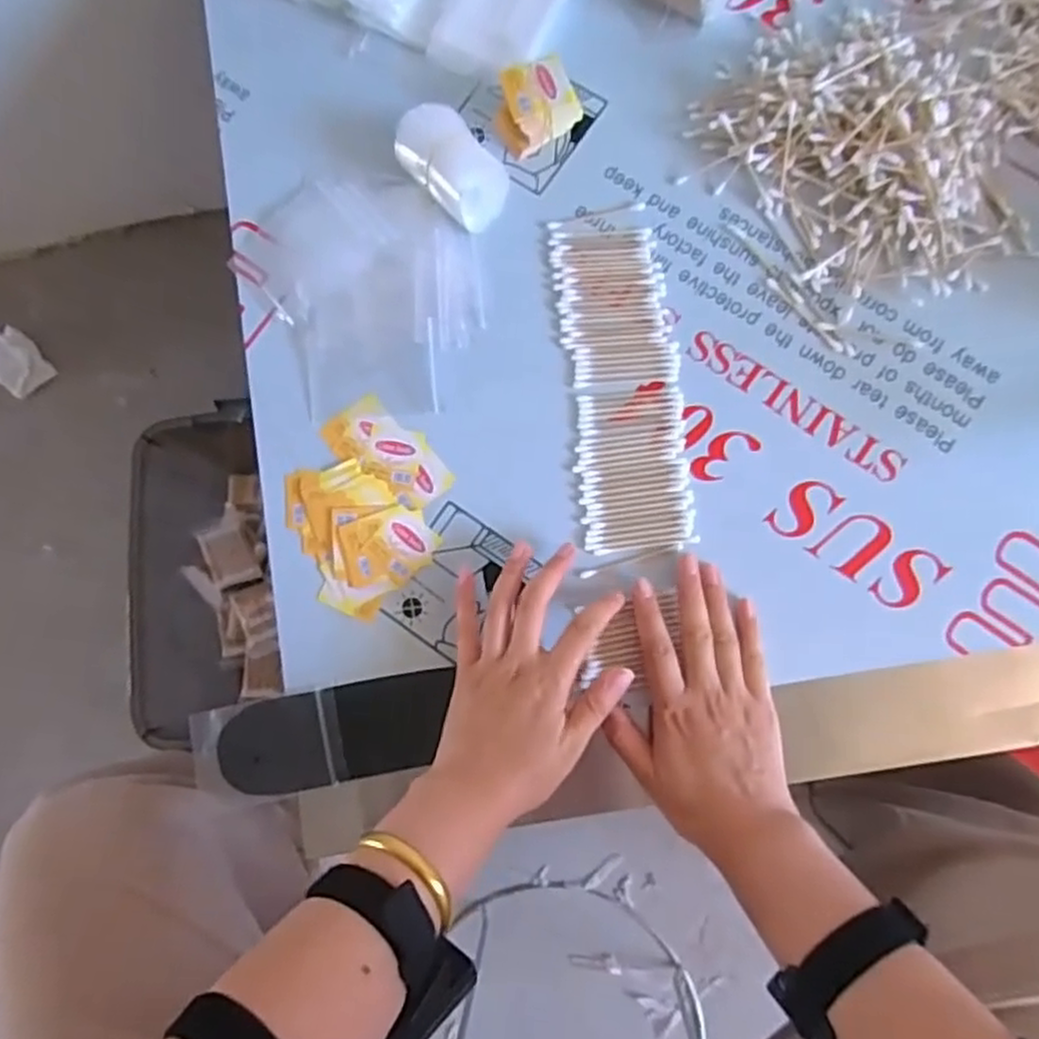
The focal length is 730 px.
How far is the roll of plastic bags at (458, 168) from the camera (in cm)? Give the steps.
Opposite edges: (403, 114), (500, 214)
True size ≈ 9.9 cm
Apparent size = sqrt((500 - 403)^2 + (214 - 114)^2) = 139 px
Distance from the camera = focal length * true size / apparent size = 730 * 9.9 / 139 = 52.0 cm
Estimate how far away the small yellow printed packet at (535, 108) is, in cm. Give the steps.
Opposite edges: (513, 65), (551, 142)
True size ≈ 6.2 cm
Apparent size = sqrt((551 - 513)^2 + (142 - 65)^2) = 86 px
Distance from the camera = focal length * true size / apparent size = 730 * 6.2 / 86 = 52.6 cm
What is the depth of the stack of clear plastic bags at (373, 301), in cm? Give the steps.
Opposite edges: (321, 182), (321, 422)
True size ≈ 17.5 cm
Apparent size = 422 - 182 = 240 px
Distance from the camera = focal length * true size / apparent size = 730 * 17.5 / 240 = 53.2 cm
